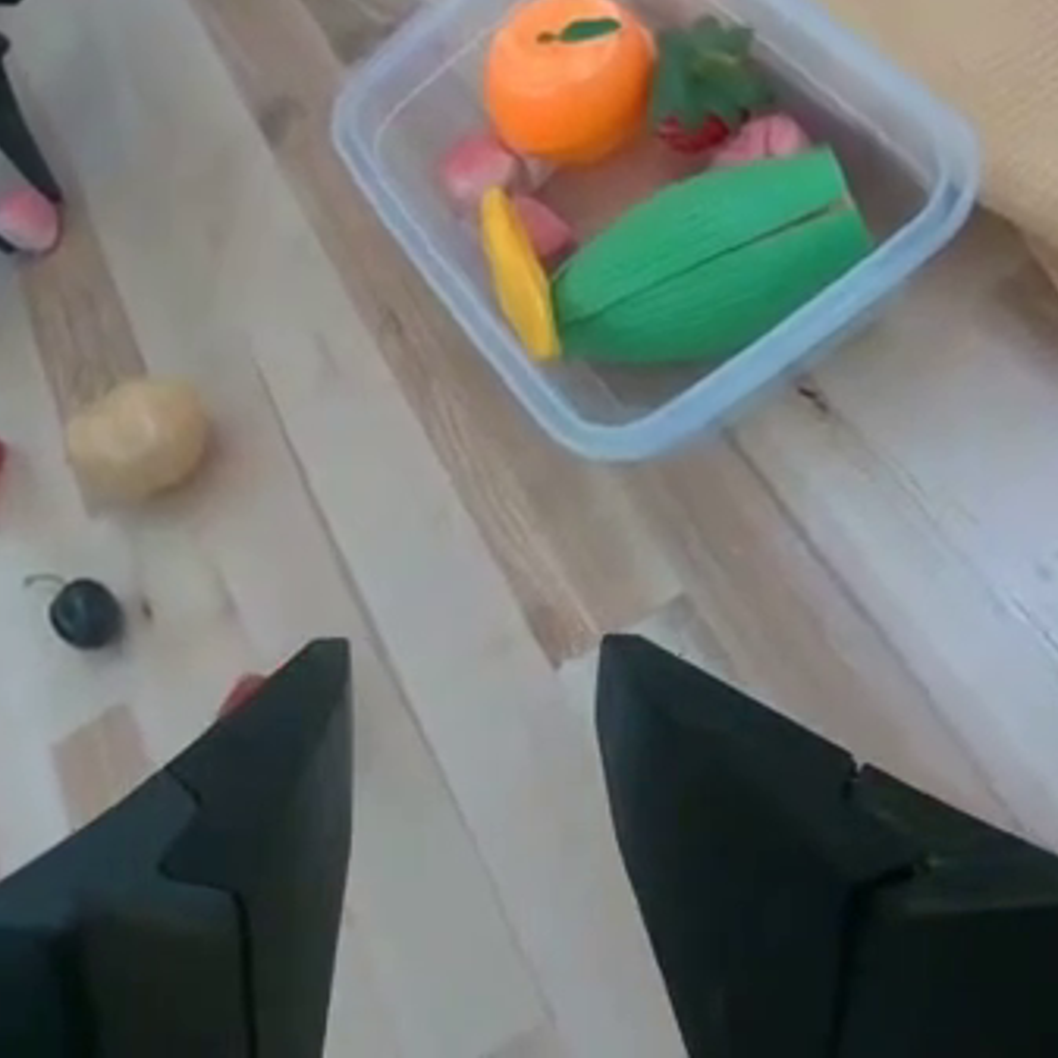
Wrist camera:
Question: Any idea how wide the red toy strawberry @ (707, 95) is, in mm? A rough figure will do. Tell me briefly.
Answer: Approximately 29 millimetres.

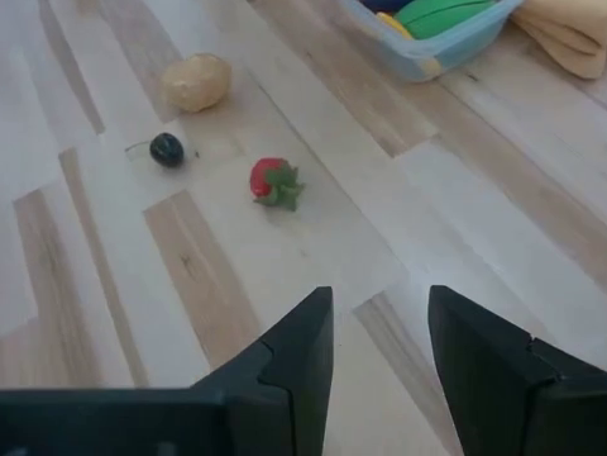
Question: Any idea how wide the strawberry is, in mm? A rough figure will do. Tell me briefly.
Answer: Approximately 38 millimetres.

